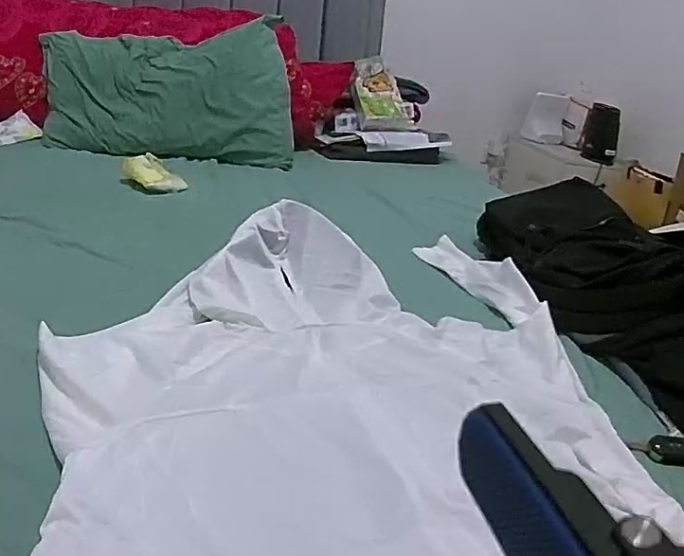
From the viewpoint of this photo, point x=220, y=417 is 20 in away.
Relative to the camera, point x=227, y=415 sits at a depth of 20 in.
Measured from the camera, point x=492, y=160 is 102 in away.
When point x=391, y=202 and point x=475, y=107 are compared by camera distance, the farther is point x=475, y=107.
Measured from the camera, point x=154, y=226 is 36 in away.
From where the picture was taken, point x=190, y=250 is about 34 in away.
